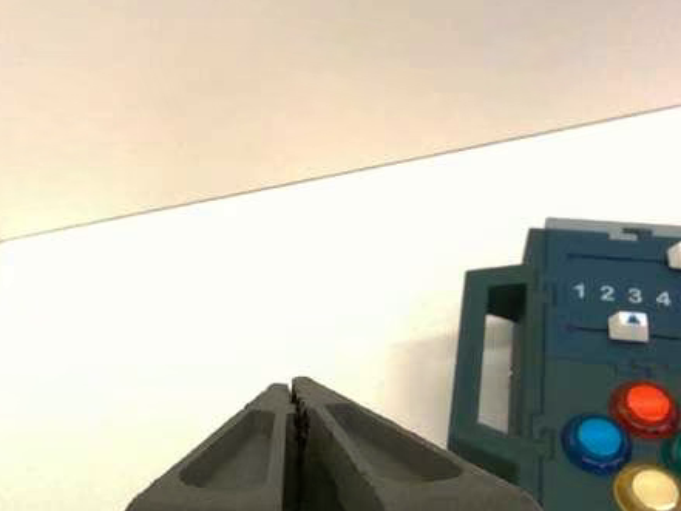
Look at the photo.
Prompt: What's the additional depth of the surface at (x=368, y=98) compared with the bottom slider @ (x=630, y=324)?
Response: Approx. 0.191m.

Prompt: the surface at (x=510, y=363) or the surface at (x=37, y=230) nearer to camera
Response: The surface at (x=510, y=363).

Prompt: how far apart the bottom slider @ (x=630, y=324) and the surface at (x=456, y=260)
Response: Approx. 0.185m.

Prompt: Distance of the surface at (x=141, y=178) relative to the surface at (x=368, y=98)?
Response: Approx. 0.211m.

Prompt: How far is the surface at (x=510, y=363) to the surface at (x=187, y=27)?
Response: Approx. 0.340m.

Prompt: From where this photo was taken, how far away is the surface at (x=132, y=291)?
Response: Approx. 0.561m.

